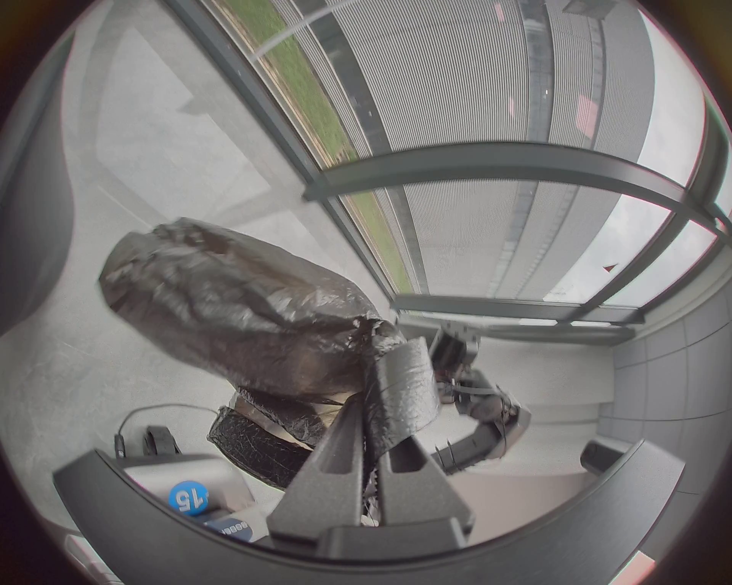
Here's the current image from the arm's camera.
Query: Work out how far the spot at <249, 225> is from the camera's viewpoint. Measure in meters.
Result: 0.607 meters
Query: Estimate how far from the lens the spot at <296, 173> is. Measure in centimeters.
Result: 76.6 centimeters
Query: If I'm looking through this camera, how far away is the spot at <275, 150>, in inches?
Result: 25.2 inches
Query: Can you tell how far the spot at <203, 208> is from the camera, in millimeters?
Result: 451 millimeters
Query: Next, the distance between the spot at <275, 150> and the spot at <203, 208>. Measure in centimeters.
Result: 38.9 centimeters
